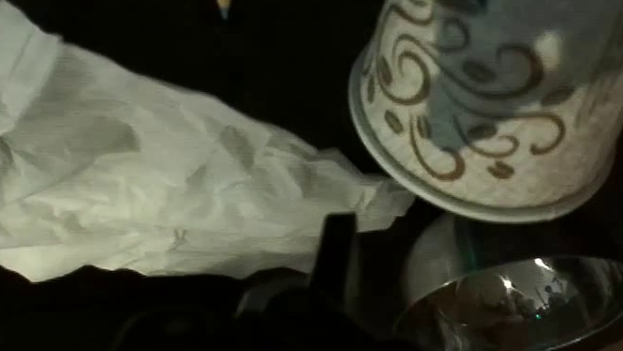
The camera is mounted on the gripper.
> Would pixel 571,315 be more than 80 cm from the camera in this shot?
No.
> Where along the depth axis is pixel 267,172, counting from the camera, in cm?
29.0 cm from the camera.
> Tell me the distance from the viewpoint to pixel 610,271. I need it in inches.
Looks like 12.4 in.
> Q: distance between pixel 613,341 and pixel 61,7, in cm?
Around 49.5 cm.
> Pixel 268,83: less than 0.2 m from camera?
No.
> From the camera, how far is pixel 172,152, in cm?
That's 29.0 cm.
